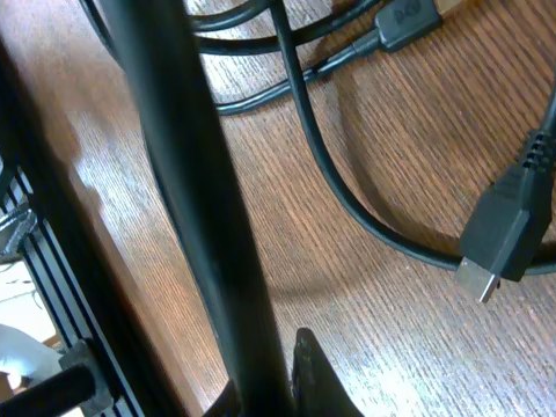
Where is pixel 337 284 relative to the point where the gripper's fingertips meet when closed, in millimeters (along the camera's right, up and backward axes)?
(22, 3, -62)

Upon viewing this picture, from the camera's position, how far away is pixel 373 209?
14.3 centimetres

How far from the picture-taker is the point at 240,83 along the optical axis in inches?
6.61

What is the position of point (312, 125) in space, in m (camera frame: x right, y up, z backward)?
(0.013, 0.031, -0.143)

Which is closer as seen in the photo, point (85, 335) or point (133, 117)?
point (133, 117)

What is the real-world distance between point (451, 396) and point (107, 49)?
9.46 inches

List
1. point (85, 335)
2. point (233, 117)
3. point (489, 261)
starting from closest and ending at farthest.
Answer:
point (489, 261), point (233, 117), point (85, 335)

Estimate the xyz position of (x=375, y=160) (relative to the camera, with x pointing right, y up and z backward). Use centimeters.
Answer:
(3.7, 1.8, -13.9)

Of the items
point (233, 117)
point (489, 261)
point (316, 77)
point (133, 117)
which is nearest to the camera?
point (489, 261)

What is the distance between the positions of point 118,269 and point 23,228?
0.07 metres

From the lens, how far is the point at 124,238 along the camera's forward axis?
23.9 centimetres

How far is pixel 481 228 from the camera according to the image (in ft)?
0.38

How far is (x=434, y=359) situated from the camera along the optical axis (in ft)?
0.46

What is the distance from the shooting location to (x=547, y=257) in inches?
4.45

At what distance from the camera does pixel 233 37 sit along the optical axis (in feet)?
0.54

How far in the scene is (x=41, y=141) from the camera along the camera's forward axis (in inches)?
10.84

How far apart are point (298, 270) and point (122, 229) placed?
0.422 ft

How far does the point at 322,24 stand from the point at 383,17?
0.02 meters

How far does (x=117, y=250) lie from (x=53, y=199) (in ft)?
0.21

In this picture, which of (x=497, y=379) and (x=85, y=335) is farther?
(x=85, y=335)

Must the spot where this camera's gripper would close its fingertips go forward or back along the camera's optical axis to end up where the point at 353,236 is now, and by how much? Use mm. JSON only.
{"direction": "forward", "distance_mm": 55}

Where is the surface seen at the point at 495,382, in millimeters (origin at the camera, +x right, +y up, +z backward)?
(76, -61, -128)

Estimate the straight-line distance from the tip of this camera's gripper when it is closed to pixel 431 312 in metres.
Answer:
0.07

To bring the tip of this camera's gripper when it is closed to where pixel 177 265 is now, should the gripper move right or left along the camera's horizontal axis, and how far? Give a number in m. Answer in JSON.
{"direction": "left", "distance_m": 0.059}

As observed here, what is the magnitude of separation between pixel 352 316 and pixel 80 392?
0.18 meters

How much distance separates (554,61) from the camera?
104mm
